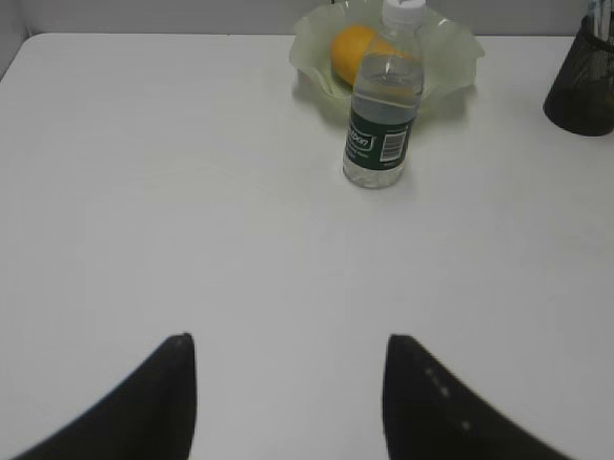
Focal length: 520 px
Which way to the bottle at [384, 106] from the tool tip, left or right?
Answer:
right
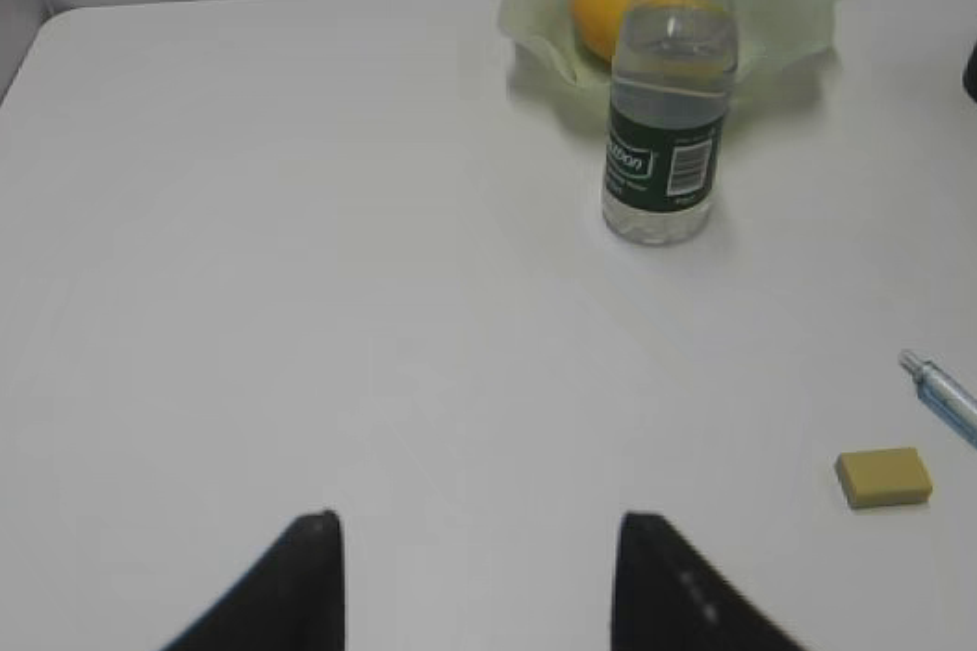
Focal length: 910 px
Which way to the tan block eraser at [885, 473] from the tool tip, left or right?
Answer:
right
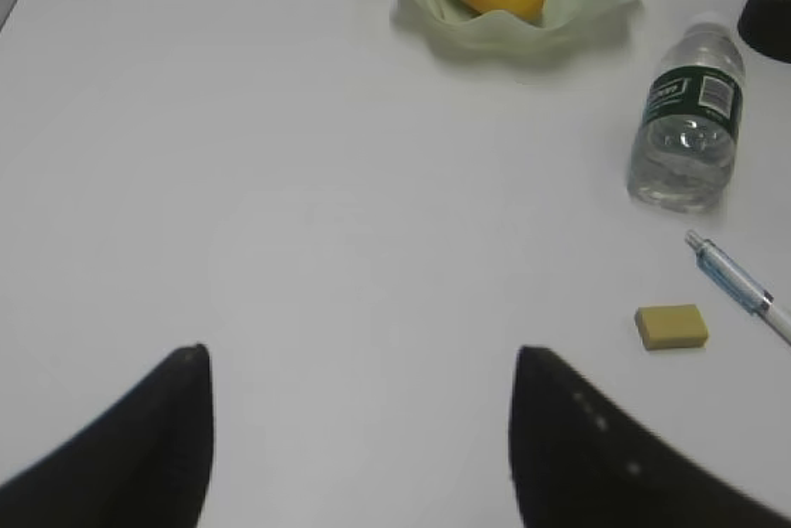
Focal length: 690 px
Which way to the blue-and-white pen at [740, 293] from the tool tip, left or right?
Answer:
right
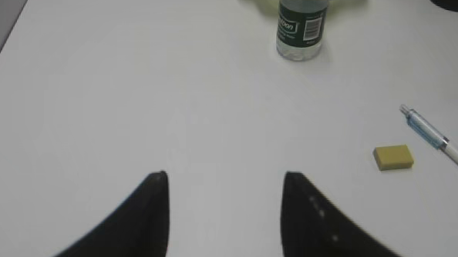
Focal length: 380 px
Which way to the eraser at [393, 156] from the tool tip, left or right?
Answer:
right
